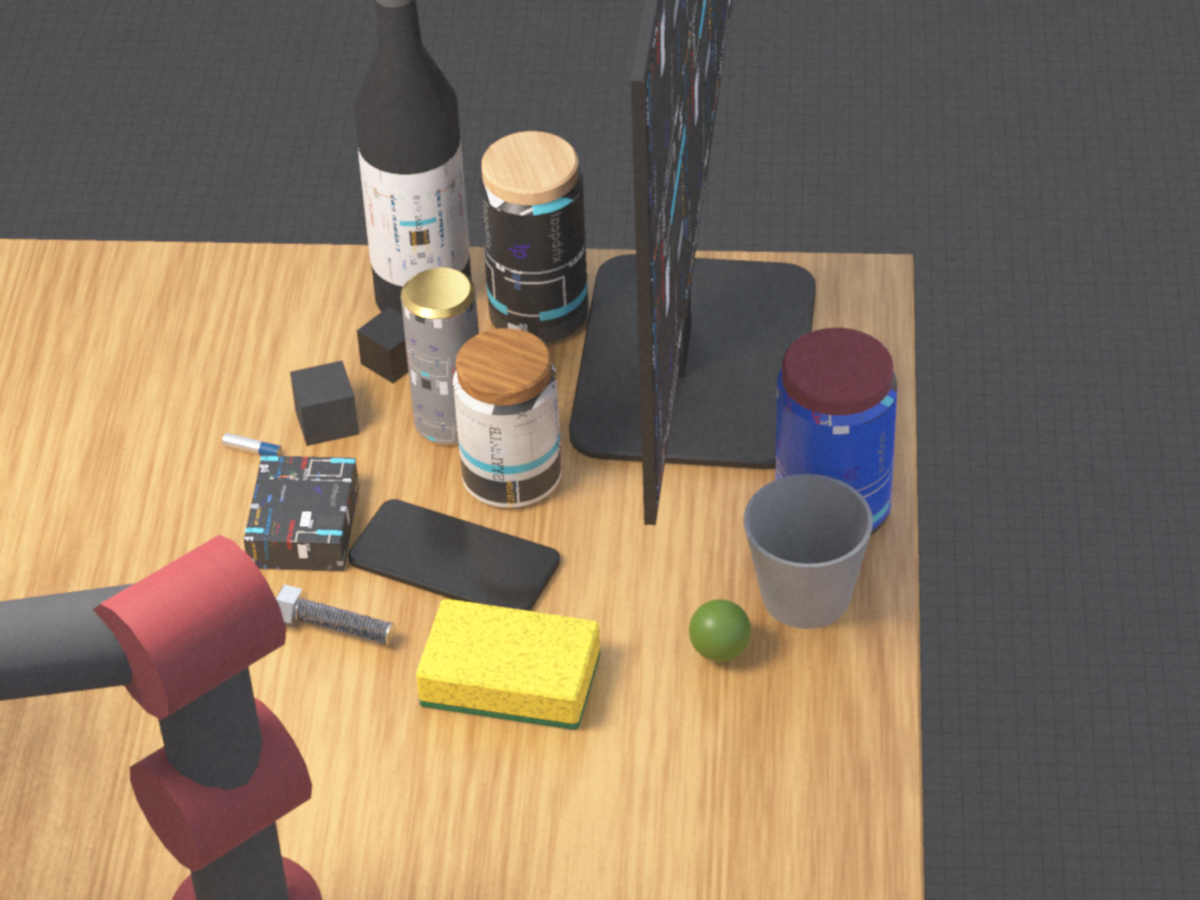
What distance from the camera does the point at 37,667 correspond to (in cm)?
174.0

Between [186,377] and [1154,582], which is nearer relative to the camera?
[186,377]

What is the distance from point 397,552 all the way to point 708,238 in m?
1.35

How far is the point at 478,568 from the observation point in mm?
2163

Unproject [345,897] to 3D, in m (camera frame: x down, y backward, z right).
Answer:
(0.287, -1.974, -0.163)

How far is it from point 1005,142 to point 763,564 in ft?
5.20

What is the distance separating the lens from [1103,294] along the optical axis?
11.075 feet

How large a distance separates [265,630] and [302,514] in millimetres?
449

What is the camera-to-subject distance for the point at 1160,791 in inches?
113.56

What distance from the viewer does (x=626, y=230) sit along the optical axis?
3.48 meters

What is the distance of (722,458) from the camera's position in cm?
223.2

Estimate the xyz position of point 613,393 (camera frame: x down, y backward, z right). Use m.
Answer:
(-0.042, -2.282, 0.010)

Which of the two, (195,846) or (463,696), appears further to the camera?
(463,696)

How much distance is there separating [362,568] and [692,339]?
0.33 metres

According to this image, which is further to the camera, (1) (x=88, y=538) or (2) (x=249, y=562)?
(1) (x=88, y=538)

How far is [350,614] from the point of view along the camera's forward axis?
6.963 ft

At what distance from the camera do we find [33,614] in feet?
5.73
